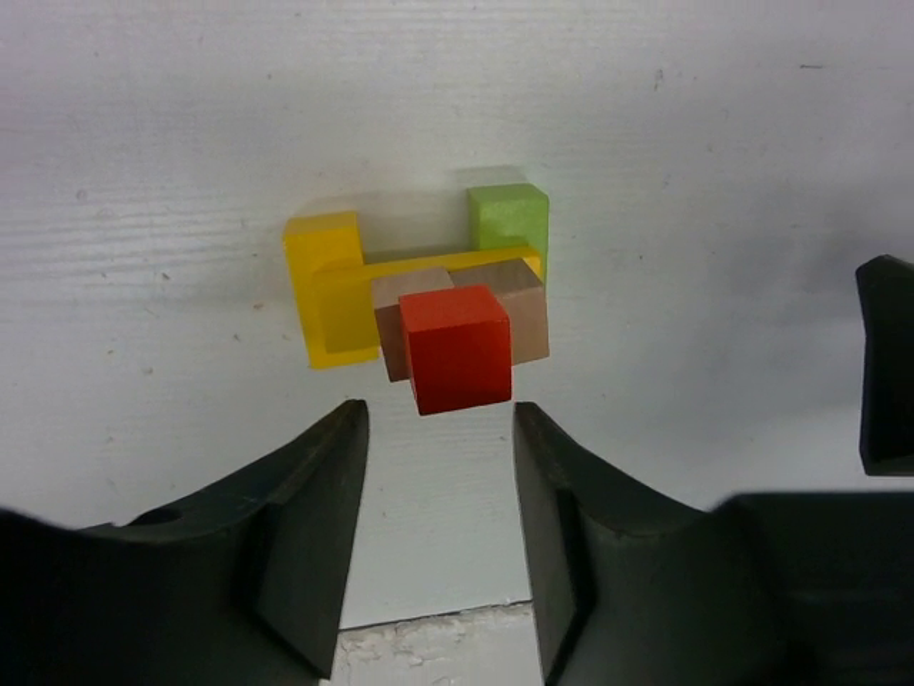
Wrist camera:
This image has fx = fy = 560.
**If the yellow block at 322,293 tows the brown blocks behind it, which way is the pair heading in the image, left or right?**
left

**Which horizontal direction in the image must a gripper holding the brown blocks go to deliver it to the yellow block at 322,293, right or left?**
left

